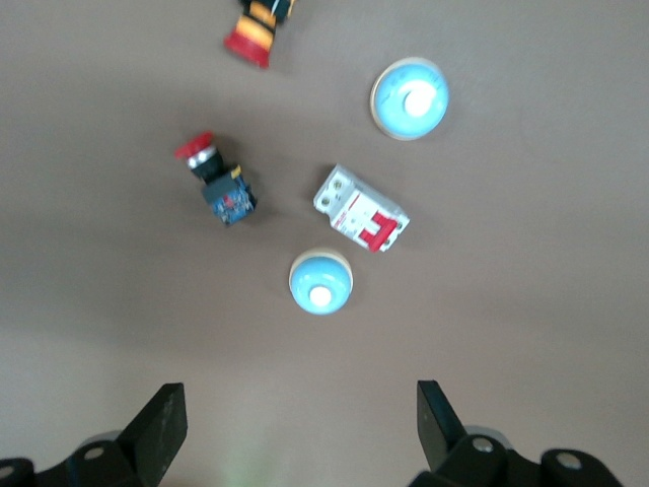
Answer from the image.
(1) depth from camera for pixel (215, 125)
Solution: 34.7 centimetres
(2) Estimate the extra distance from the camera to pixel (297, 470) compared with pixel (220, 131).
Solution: 15.3 centimetres
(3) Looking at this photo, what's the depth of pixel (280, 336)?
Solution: 42.8 centimetres
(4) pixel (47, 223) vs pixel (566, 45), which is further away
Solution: pixel (47, 223)
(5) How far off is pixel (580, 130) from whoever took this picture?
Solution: 35.0 centimetres
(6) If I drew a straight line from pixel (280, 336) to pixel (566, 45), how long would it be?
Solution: 38.0 centimetres
